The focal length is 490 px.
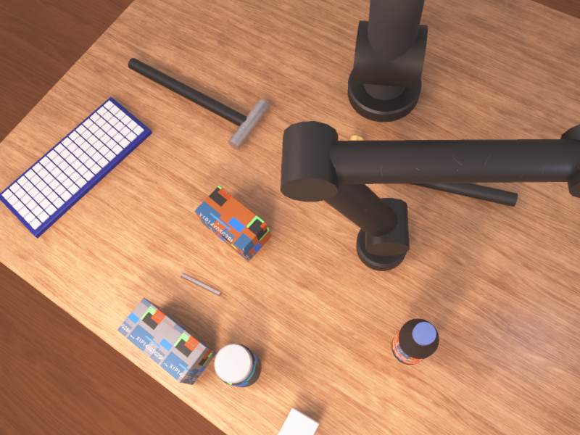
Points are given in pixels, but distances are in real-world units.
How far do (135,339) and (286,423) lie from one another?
269 mm

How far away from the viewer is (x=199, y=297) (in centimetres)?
87.6

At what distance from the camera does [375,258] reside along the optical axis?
0.84m

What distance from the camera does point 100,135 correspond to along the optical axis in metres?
1.00

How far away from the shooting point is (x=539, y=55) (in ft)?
3.29

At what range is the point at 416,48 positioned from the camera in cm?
83.4

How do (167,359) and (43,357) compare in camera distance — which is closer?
(167,359)

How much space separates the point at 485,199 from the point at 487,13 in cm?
44.2

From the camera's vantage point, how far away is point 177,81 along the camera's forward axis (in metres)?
1.02

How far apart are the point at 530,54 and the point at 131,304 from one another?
924 mm

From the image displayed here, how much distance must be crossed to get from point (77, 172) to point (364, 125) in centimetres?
57.5

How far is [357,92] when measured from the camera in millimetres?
964

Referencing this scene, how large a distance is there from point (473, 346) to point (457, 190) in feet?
0.89

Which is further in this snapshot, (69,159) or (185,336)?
(69,159)

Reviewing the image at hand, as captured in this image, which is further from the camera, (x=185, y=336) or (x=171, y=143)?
(x=171, y=143)

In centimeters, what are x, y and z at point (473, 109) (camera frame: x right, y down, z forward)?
(36.0, -21.3, 96.9)

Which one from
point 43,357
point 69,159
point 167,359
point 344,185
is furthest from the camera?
point 43,357

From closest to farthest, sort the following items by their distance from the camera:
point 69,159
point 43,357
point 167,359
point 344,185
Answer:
point 344,185 < point 167,359 < point 69,159 < point 43,357

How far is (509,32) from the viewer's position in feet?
3.37

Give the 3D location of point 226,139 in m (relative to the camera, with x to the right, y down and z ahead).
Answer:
(-0.128, -0.157, 0.991)

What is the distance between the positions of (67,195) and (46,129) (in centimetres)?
18.3

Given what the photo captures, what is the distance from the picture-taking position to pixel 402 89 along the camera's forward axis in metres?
0.94

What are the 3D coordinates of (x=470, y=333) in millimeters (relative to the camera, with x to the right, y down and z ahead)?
(299, 192, 815)
